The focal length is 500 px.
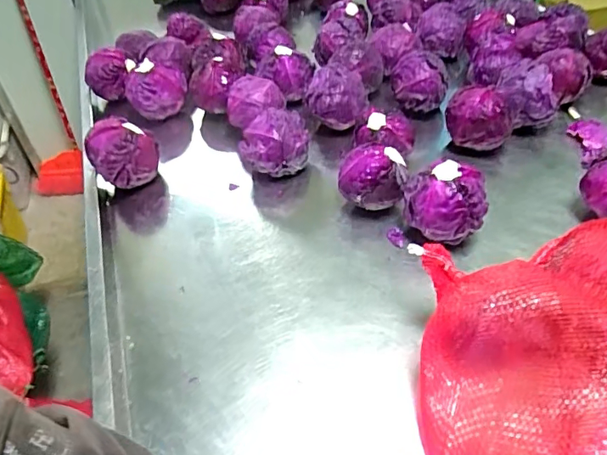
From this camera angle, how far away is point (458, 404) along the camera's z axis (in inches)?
19.47

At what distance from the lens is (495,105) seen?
30.59 inches

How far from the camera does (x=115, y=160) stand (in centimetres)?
75.6

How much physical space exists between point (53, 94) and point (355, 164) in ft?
4.653

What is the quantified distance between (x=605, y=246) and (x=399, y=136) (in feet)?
1.117

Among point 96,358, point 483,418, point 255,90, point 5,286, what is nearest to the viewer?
point 483,418

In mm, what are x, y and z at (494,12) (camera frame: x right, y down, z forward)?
(401, -452, 1043)

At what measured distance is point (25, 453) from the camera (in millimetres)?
300

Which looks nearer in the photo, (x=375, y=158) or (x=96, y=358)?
(x=96, y=358)

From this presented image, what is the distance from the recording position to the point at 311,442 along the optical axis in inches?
20.69

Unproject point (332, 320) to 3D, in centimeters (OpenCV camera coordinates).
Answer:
(3.6, 11.6, 61.9)

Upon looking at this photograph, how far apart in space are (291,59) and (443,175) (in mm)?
409

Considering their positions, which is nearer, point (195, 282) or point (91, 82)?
point (195, 282)

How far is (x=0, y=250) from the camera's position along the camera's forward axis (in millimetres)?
1341

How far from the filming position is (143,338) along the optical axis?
0.616m

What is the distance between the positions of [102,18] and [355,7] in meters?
0.996

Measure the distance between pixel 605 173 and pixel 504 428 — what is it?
0.390 m

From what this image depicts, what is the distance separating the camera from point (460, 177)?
637mm

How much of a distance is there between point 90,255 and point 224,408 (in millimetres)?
286

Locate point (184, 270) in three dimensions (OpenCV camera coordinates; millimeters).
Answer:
(-167, 60, 698)

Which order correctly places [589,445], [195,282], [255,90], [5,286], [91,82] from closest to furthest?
[589,445] < [195,282] < [255,90] < [91,82] < [5,286]

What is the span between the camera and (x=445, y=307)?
0.507 metres

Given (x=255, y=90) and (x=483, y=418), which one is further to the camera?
(x=255, y=90)
